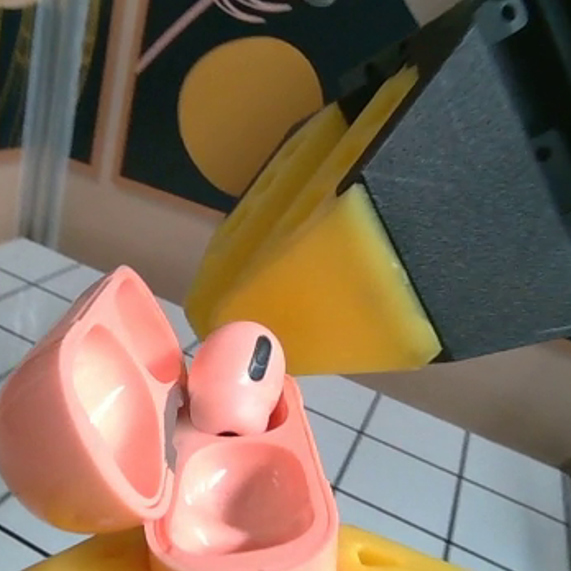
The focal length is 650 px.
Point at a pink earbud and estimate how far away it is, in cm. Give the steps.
Pixel: (237, 374)
Edge pixels: (187, 378), (283, 378)
Size in pixels = 283 - 187 = 96 px
Actual size ≈ 1.5 cm
Distance from the camera = focal length × actual size / size in pixels = 650 × 1.5 / 96 = 10.2 cm
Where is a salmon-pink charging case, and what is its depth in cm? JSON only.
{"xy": [240, 530], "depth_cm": 7.7}
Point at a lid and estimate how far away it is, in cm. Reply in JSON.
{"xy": [79, 412], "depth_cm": 6.2}
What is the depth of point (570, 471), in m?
0.709
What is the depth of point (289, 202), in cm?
14.3
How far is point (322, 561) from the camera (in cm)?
6.7
